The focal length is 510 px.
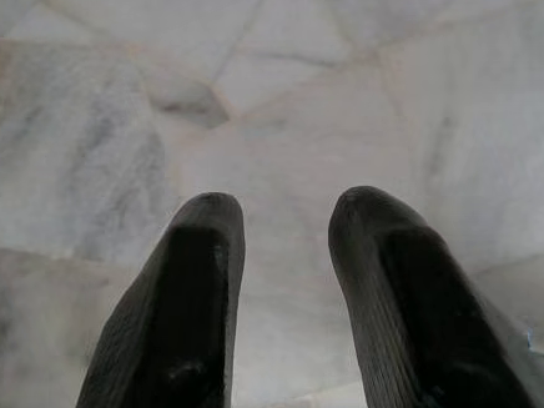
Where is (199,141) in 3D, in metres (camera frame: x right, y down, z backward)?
(-0.106, -0.090, -0.736)

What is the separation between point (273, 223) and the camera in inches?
27.95

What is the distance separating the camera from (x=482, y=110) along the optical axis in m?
0.685

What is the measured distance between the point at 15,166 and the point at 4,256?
14.3 centimetres

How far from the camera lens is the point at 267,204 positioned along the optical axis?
2.340 feet

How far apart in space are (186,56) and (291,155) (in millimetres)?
222

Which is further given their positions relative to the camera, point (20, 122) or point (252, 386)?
point (20, 122)

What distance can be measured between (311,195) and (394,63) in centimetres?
21.7

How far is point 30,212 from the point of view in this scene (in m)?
0.784

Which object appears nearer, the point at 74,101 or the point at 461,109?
the point at 461,109

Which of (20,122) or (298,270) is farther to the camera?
(20,122)

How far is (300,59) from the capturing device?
0.722m

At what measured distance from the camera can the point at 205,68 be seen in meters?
0.745

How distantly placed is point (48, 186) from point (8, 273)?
151 millimetres

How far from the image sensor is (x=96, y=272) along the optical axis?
75.4 centimetres

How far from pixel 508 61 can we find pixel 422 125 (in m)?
0.142

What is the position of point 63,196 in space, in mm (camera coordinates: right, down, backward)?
(-321, -11, -772)

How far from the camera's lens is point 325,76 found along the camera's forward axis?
0.714 m

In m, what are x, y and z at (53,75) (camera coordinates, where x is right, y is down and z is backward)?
(-0.353, -0.207, -0.799)

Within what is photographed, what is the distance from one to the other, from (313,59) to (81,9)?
0.395m

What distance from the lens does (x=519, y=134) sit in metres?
0.677
